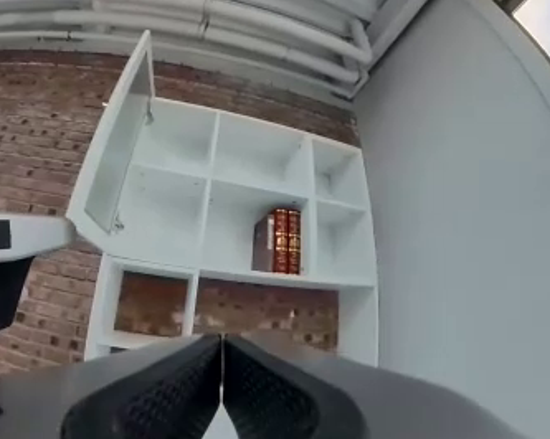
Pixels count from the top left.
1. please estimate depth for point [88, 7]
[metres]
0.979 m
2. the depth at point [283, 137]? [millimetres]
1101 mm
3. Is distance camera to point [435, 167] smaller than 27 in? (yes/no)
no
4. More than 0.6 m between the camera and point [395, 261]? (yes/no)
yes
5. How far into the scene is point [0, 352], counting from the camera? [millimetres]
564 mm
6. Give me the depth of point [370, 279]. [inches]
38.9 in
